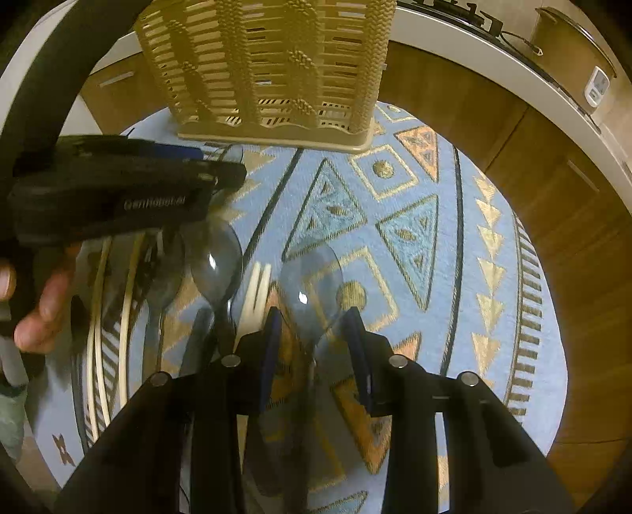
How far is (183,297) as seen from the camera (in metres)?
0.133

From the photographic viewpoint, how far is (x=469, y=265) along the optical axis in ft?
0.465

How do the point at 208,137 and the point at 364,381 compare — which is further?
the point at 208,137

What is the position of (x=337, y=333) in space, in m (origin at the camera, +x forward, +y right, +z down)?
(0.127, 0.012, 0.041)

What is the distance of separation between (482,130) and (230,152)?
371mm

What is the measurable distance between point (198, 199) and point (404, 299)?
119 millimetres

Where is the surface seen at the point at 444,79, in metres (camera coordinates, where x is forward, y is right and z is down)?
(0.232, 0.179, -0.245)

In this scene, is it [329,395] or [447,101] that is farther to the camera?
[447,101]

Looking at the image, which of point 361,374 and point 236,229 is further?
point 236,229

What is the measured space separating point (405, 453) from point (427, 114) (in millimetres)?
398

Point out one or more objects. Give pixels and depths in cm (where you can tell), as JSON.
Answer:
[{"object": "patterned mat", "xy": [454, 237], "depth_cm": 15.0}, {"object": "slatted basket", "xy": [273, 67], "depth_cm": 11.8}, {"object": "clear spoon", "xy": [312, 287]}]

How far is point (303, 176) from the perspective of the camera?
0.168 m

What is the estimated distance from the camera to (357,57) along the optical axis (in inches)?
4.15

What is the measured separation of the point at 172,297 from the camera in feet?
0.436

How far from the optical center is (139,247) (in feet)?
0.472

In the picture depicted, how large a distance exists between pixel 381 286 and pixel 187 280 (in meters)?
0.118

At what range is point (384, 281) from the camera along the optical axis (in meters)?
0.138

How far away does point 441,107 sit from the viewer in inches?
10.92
